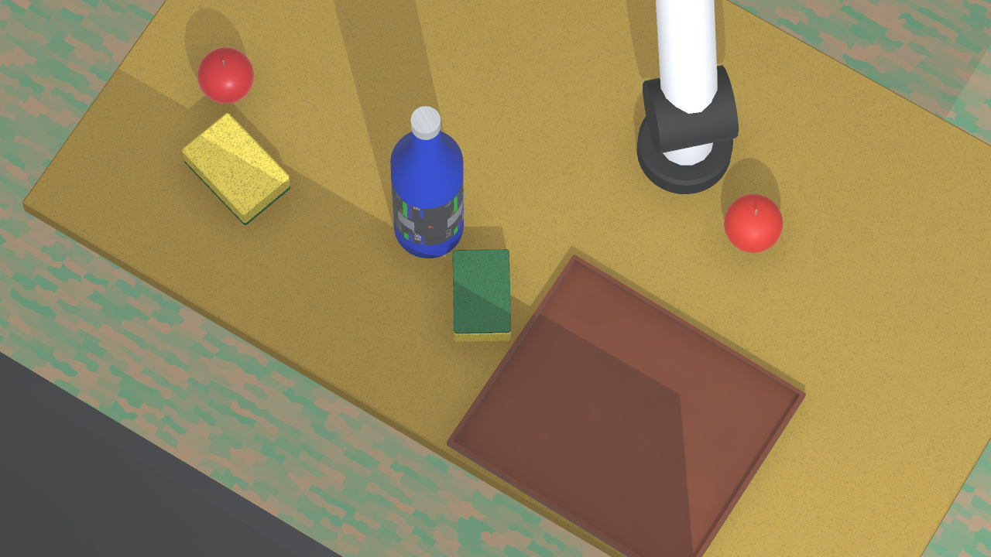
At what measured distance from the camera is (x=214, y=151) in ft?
12.612

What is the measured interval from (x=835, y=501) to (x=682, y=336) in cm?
24.3

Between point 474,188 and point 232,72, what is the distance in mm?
292

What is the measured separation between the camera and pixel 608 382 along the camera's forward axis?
12.436 feet

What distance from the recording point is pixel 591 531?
3.727m

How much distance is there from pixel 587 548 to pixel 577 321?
905mm

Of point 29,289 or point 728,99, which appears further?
point 29,289

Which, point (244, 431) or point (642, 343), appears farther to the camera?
point (244, 431)

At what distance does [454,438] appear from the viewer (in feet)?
12.329

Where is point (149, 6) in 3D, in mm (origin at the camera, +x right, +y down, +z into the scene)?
(-481, -379, 4925)

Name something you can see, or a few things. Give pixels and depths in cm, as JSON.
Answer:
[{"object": "sponge", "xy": [236, 169], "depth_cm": 383.7}, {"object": "bottle", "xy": [427, 188], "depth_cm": 365.7}]

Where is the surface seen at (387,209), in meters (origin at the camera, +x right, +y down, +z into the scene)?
(-0.118, -0.076, 3.860)

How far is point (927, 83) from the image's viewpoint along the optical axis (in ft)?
16.058

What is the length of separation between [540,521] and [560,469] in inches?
36.46

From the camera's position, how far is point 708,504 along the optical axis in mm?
3745

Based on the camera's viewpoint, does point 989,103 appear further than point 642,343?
Yes

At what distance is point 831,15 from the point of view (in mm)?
4929

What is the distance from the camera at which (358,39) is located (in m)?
3.929
